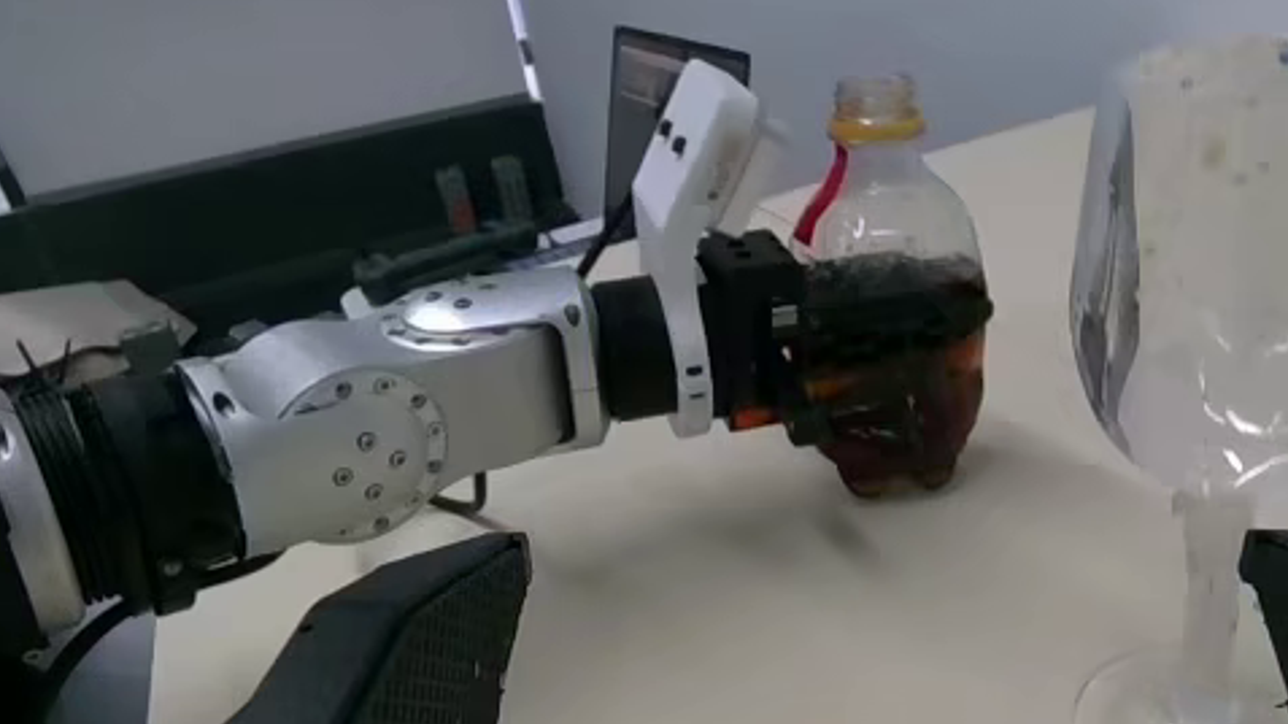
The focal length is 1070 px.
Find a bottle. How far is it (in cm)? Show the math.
Pixel: (897, 276)
Opposite edges: (879, 79), (908, 483)
Apparent size = √((908 − 879)² + (483 − 79)²) = 405 px
Real size ≈ 15.0 cm
Depth = focal length × real size ÷ apparent size = 1070 × 15.0 ÷ 405 = 39.6 cm
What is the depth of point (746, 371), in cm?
37.5
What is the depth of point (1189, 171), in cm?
20.0
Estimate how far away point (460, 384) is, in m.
0.333
